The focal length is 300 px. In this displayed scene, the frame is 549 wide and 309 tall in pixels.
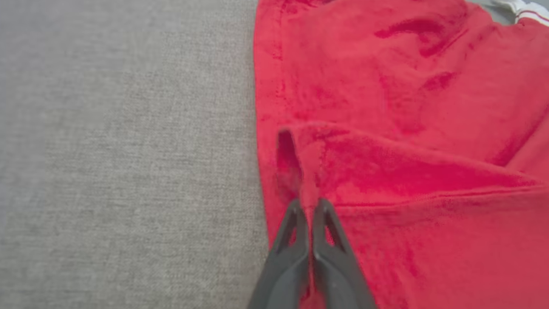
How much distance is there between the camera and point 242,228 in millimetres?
120

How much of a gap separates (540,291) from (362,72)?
0.442ft

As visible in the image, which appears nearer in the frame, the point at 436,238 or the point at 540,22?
the point at 436,238

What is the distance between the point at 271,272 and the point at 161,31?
16.8 centimetres

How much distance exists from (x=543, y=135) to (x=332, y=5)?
0.15m

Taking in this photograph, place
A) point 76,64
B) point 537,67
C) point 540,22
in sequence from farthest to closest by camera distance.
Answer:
point 540,22, point 537,67, point 76,64

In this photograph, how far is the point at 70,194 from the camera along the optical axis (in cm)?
12.3

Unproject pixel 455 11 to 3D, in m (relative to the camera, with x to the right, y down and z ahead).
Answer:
(0.117, -0.094, 0.184)

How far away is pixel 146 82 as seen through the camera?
16.2cm

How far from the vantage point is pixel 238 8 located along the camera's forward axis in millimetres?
216

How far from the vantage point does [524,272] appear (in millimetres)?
109

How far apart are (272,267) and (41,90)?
14.6 centimetres

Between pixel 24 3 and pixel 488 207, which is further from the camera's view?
pixel 24 3

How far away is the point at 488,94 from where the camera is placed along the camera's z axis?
16.9cm

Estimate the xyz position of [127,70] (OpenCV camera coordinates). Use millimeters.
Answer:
(-74, -43, 166)

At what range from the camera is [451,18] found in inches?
7.23

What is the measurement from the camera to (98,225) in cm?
11.7

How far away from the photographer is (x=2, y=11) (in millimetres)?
190

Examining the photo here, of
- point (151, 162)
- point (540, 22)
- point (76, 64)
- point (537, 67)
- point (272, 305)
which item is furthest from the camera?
point (540, 22)

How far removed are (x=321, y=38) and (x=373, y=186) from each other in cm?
9.4

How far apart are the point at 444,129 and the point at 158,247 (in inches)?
5.86

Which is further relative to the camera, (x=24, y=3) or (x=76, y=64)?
(x=24, y=3)

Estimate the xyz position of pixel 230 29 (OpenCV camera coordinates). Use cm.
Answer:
(-2.6, -7.8, 19.8)
